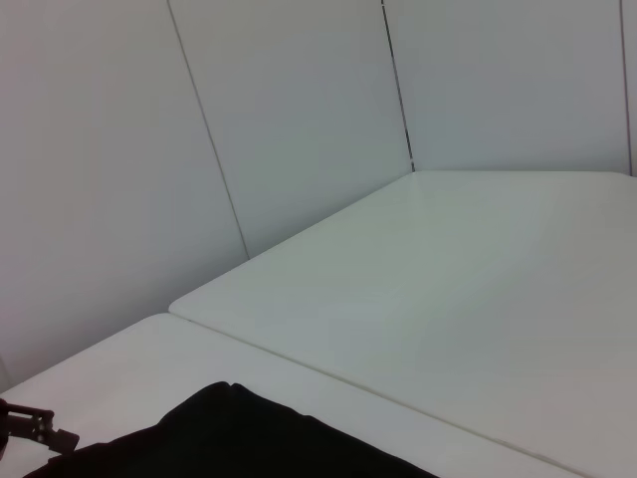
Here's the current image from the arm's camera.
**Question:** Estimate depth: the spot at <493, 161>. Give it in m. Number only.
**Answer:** 1.036

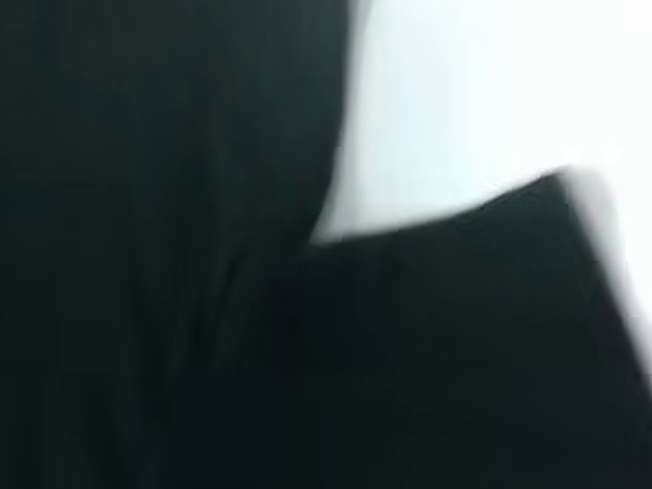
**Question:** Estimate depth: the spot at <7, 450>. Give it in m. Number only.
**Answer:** 0.293

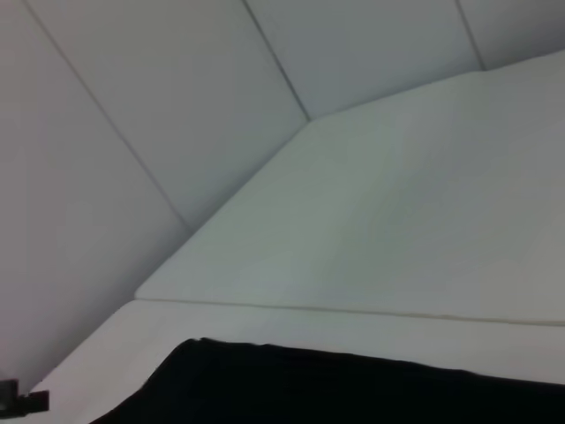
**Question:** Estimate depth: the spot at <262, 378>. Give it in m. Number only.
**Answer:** 0.514

